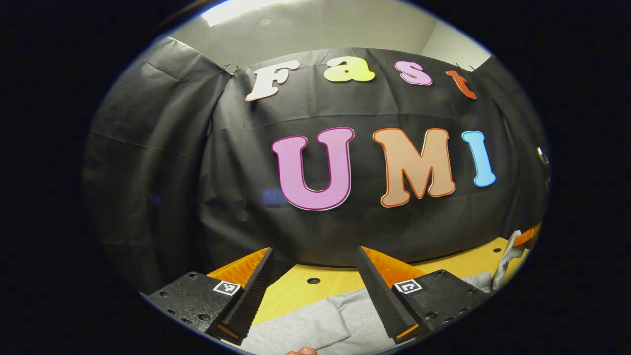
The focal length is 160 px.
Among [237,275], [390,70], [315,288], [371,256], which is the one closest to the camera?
[237,275]

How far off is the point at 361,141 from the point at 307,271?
61.7cm

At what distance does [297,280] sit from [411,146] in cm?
69.7

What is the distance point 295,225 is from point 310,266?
245mm

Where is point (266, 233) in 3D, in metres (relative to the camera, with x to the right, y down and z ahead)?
(-0.200, 0.255, 0.600)

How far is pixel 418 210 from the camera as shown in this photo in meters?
0.460

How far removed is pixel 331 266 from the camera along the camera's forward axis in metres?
0.560

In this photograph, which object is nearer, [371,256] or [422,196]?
[371,256]

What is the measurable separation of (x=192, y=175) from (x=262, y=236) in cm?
43.6

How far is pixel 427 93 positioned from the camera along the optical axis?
48.1cm

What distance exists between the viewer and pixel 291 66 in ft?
2.092

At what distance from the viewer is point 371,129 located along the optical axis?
1.693 feet

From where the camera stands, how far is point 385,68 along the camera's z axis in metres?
0.521

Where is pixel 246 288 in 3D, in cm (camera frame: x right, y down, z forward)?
(-4.2, 7.6, 6.8)

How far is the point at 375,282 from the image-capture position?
8.1 cm

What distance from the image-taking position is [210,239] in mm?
556

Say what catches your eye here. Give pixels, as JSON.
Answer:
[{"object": "grey sweatshirt", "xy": [315, 325]}, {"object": "lifted sleeve", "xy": [508, 261]}]

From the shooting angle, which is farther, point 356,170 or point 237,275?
point 356,170
